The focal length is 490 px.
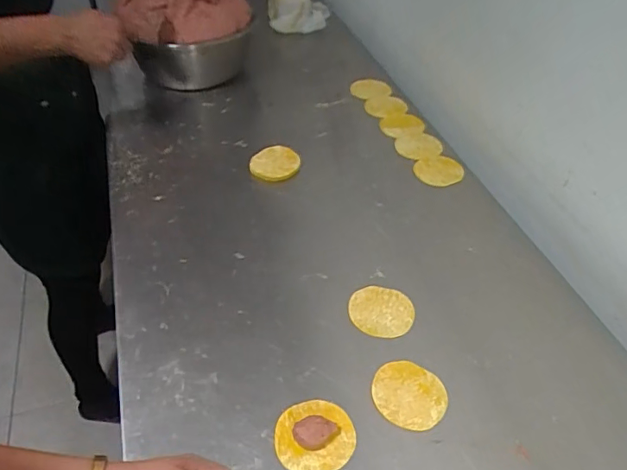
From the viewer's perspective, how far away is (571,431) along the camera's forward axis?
0.56 meters

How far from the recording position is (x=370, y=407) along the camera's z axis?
0.56 metres

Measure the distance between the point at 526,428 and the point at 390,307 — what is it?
0.680ft

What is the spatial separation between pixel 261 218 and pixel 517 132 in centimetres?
44.1

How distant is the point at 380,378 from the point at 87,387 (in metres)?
0.94

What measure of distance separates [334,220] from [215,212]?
0.638 feet

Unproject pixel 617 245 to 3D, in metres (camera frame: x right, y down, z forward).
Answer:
(0.421, 0.015, 0.682)

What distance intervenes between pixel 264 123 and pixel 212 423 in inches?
24.09

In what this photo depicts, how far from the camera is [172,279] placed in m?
0.69

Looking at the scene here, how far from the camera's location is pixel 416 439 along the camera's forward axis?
0.54 meters

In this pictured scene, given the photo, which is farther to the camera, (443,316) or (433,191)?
(433,191)

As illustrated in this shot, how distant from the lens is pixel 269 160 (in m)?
0.85

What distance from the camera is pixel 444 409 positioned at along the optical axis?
21.96 inches

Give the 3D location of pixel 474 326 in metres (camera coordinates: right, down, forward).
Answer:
(0.207, 0.117, 0.633)

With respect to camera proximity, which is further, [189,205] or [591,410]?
[189,205]

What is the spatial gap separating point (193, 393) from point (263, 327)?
0.12 metres

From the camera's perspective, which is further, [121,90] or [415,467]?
[121,90]

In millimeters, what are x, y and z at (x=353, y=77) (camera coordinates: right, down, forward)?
(84, -331, 1036)

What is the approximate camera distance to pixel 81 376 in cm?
121.2

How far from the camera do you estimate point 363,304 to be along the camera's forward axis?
0.65 metres

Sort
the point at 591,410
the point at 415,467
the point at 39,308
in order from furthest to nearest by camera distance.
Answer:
the point at 39,308, the point at 591,410, the point at 415,467

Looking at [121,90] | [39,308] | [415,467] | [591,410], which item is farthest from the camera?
[39,308]

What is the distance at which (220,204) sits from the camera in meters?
0.81
